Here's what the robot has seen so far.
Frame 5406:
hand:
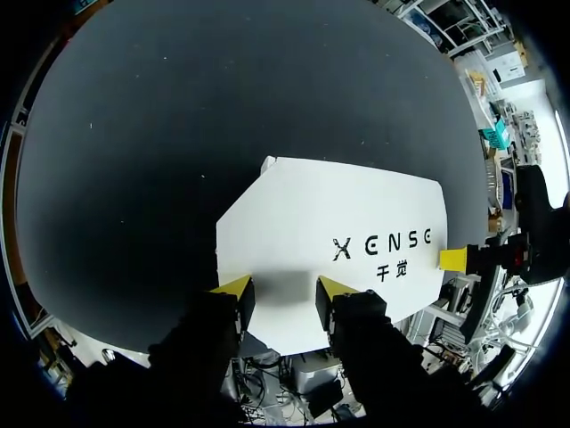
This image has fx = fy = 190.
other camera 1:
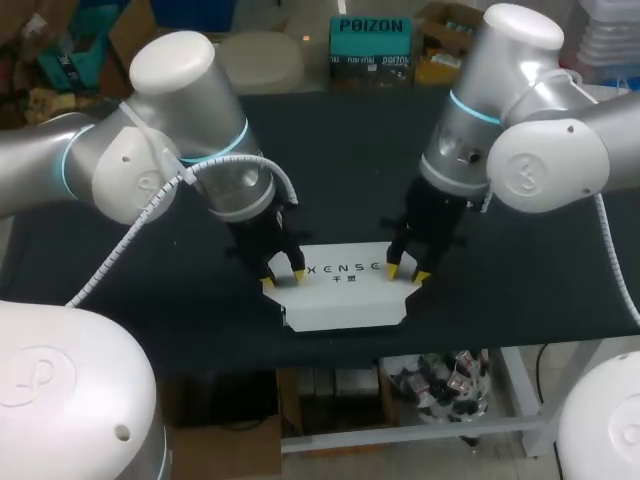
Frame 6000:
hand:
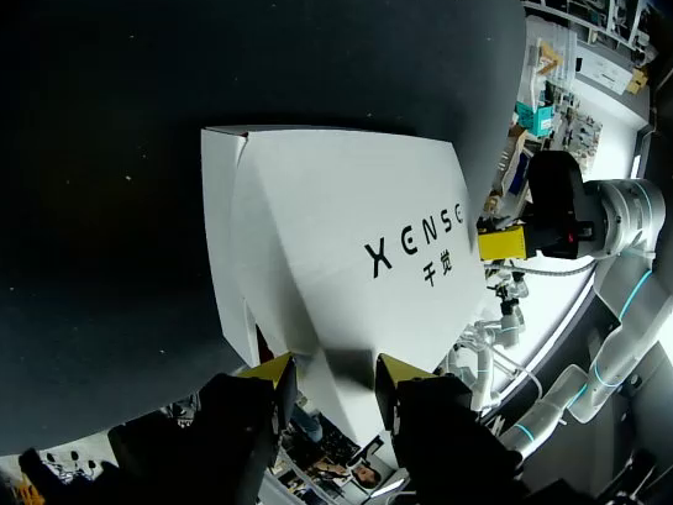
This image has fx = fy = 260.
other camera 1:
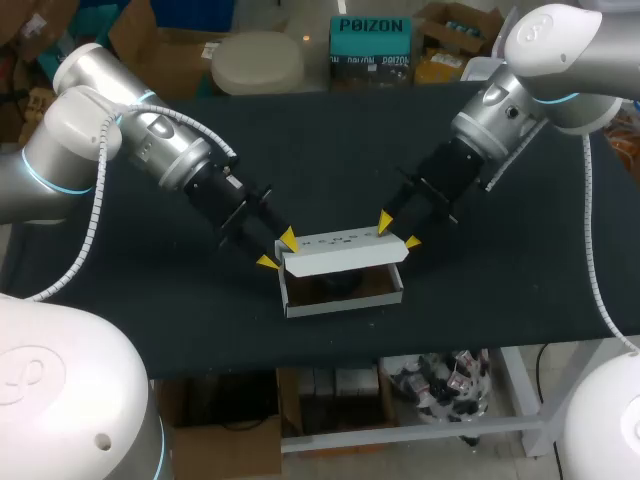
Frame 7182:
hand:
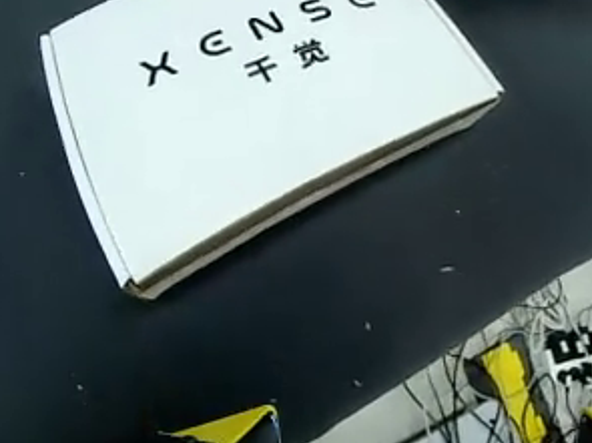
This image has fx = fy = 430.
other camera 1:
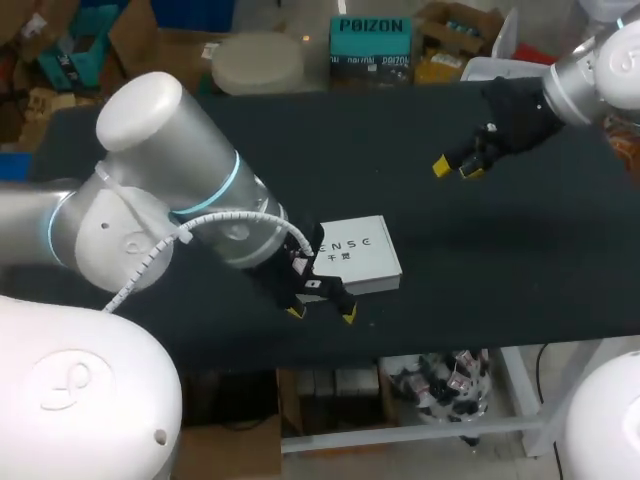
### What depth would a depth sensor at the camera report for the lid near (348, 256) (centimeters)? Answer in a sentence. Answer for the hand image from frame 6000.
Its depth is about 10.1cm.

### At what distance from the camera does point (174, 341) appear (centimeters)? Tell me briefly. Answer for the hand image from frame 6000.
14.2cm.

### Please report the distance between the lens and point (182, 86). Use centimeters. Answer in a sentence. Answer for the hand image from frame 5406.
I'd estimate 12.9cm.

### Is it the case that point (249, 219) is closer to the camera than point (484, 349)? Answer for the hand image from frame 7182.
Yes

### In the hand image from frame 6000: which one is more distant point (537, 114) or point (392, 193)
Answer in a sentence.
That's point (537, 114).

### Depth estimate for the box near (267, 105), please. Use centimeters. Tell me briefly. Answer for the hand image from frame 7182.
Around 17.5cm.

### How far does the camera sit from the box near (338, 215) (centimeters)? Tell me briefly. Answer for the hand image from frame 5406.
13.4cm from the camera.

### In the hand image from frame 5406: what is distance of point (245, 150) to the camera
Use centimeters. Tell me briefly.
Close to 14.8cm.

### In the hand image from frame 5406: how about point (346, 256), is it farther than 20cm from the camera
No

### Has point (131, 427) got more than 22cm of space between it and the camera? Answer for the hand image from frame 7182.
No

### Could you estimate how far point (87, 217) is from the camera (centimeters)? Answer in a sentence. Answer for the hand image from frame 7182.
It's 19.1cm away.

